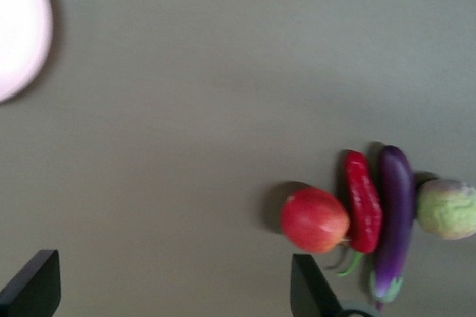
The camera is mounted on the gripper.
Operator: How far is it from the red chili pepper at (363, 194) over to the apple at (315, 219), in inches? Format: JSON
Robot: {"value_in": 2.9}
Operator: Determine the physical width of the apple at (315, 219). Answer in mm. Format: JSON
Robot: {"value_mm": 76}
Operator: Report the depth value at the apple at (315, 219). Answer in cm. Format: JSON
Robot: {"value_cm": 45.5}
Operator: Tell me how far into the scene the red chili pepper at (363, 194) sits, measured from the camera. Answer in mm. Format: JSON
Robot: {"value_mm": 479}
